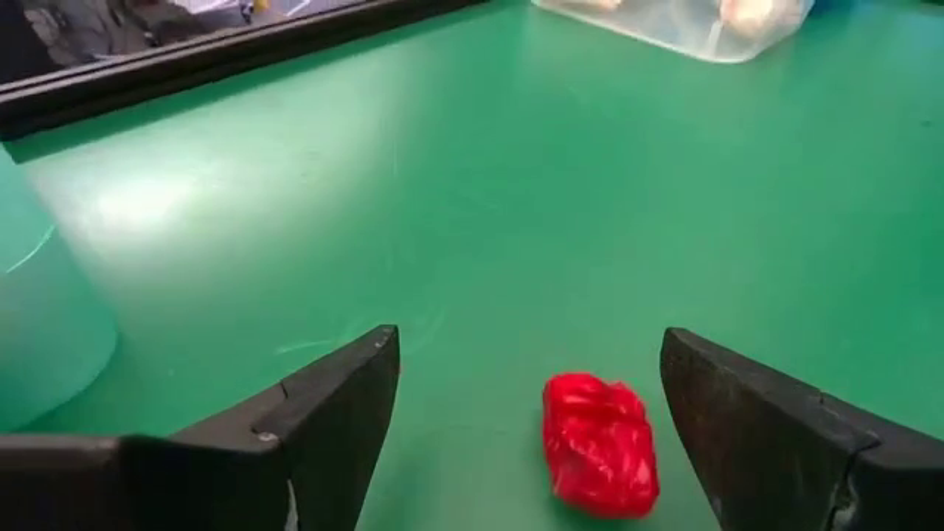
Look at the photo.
how far left right up down to get on the small red berry @ (601, 444)
In inches, please. Answer in JSON. Positive means right and down.
Answer:
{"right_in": 0.7, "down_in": 0.7}
